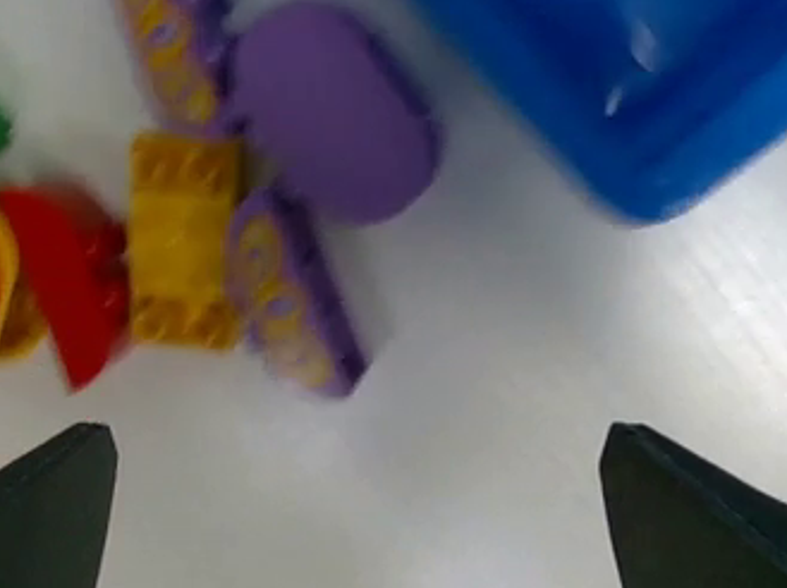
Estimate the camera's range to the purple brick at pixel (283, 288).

26.0 cm

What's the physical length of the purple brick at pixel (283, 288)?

5.8 cm

